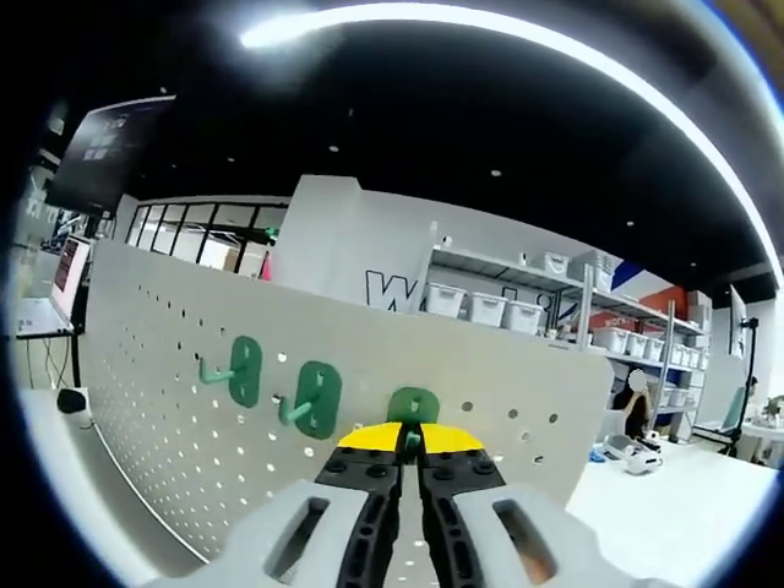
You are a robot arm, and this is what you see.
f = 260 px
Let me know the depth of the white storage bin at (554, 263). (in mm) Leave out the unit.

2117

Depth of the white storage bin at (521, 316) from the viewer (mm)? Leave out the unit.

1987

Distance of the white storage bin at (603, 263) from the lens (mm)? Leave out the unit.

2055

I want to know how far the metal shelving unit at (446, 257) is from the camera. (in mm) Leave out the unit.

2177

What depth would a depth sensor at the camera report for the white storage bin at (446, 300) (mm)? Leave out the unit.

2006

